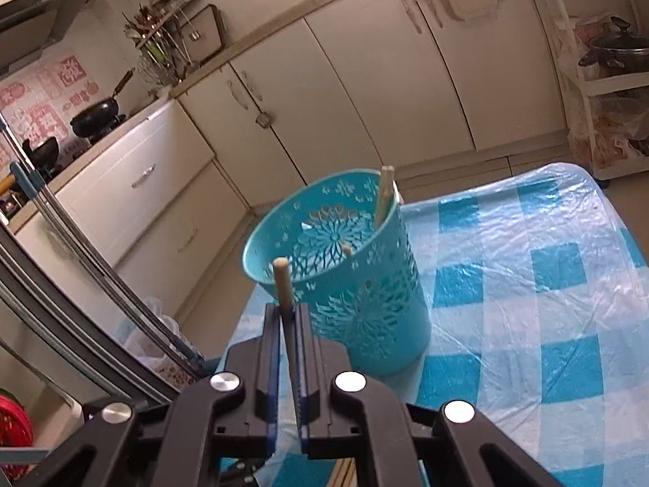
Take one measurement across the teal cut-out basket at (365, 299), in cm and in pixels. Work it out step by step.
True size ≈ 18.1 cm
Opposite edges: (285, 200), (430, 327)
Size in the image = √((430 - 285)² + (327 - 200)²) = 193 px
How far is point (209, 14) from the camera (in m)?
1.565
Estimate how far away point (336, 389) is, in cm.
7.6
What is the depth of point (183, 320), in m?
1.353
